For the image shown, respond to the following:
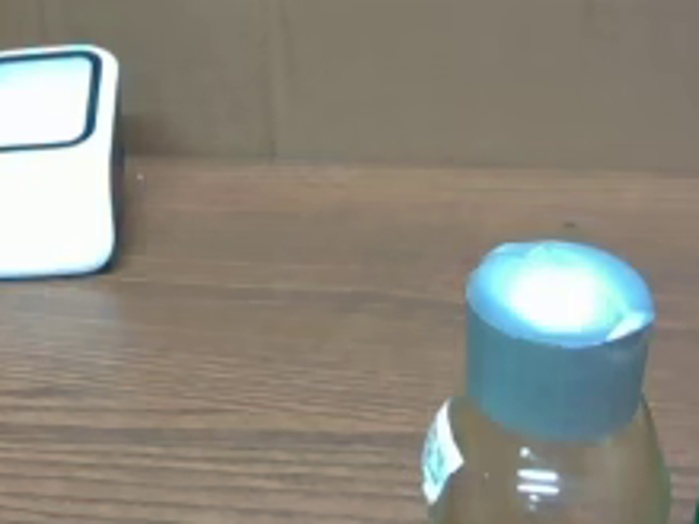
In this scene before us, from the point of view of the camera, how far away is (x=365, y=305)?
497mm

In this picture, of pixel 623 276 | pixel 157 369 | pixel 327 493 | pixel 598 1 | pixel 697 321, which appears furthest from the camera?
pixel 598 1

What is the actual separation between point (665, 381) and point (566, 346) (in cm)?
28.0

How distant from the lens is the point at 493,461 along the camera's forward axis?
7.71 inches

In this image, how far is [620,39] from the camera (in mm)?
586

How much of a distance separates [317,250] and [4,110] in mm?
183

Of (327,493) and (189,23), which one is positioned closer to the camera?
(327,493)

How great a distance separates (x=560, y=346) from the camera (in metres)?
0.18

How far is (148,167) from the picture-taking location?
645 mm

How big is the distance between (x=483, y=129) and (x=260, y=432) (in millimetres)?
277

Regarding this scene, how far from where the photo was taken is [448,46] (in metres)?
0.60

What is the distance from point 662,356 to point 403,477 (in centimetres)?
13.4

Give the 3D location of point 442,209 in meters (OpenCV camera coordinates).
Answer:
(0.048, -0.029, 0.585)

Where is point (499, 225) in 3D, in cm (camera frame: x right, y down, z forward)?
(7.5, -2.0, 56.8)

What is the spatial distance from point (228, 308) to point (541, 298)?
323 mm

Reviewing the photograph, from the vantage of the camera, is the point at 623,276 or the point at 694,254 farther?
the point at 694,254

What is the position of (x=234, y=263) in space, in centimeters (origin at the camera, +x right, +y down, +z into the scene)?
(-6.0, 0.1, 53.2)

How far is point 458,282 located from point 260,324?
0.323 ft

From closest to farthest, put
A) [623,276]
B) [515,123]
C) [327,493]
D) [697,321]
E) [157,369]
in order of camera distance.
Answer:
[623,276] < [327,493] < [157,369] < [697,321] < [515,123]

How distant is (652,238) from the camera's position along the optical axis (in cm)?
55.2

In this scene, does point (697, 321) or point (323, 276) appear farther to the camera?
point (323, 276)

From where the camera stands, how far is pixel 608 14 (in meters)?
0.58

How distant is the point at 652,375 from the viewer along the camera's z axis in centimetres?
44.9
